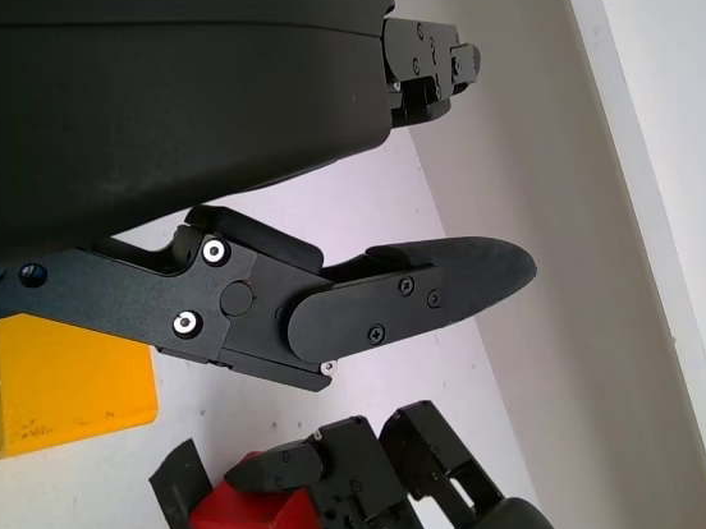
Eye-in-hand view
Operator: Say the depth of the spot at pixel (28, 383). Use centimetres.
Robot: 14 centimetres
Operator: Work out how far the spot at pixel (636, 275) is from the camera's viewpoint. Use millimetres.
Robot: 601 millimetres
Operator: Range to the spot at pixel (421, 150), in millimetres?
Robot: 647 millimetres
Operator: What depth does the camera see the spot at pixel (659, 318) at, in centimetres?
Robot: 61 centimetres
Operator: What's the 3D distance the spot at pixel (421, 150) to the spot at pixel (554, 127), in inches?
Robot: 6 inches
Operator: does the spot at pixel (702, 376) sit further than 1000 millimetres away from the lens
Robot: no
